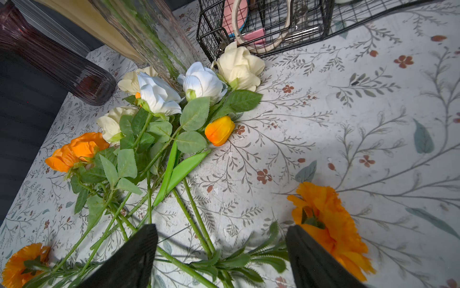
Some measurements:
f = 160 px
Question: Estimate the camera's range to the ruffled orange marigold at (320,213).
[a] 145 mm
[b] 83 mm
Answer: [a] 145 mm

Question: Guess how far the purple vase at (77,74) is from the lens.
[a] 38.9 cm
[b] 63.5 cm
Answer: [a] 38.9 cm

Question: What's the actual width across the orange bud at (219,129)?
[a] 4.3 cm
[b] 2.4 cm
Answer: [a] 4.3 cm

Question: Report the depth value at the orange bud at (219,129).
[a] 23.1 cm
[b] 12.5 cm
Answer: [a] 23.1 cm

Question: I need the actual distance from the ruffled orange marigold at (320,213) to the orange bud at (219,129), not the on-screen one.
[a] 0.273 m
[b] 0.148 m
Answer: [b] 0.148 m

